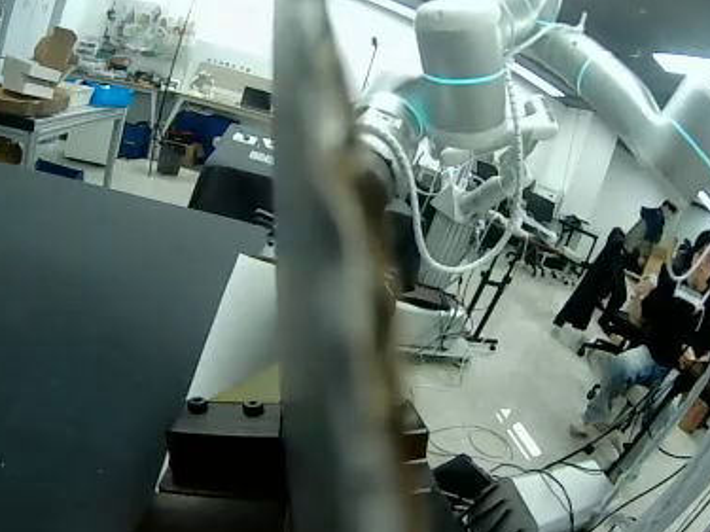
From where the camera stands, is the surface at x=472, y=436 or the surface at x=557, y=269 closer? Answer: That's the surface at x=472, y=436.
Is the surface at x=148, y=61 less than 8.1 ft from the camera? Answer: no
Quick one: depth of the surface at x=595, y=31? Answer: About 12.3 ft.
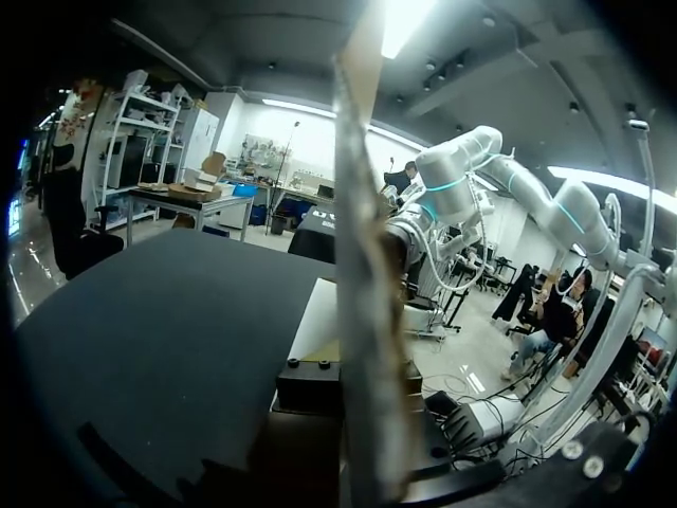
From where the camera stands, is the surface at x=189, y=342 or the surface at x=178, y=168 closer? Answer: That's the surface at x=189, y=342.
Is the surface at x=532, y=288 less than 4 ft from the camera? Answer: no
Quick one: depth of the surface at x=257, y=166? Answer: About 13.4 ft.
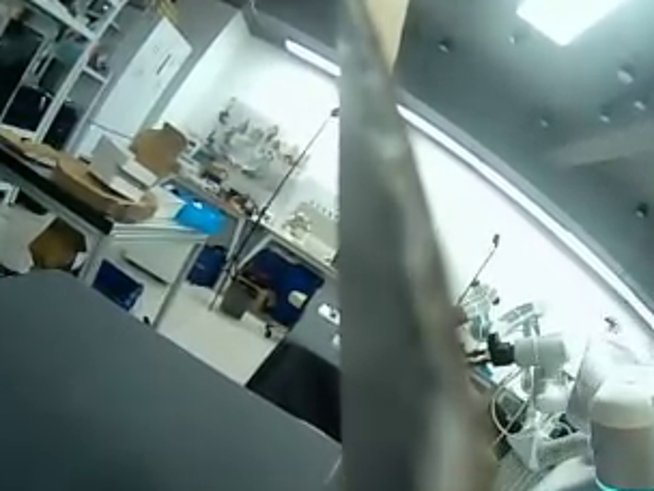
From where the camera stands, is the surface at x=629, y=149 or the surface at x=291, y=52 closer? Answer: That's the surface at x=629, y=149.
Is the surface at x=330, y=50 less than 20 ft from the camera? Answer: yes
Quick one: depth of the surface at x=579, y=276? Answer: About 16.2 ft.
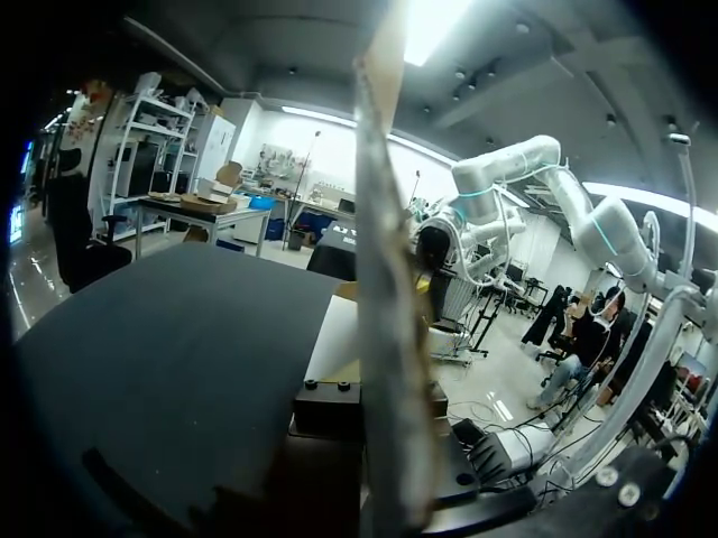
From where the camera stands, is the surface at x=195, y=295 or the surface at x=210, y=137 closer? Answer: That's the surface at x=195, y=295.
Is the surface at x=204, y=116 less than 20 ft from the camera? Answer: yes
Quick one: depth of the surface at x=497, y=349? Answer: About 7.8 ft.
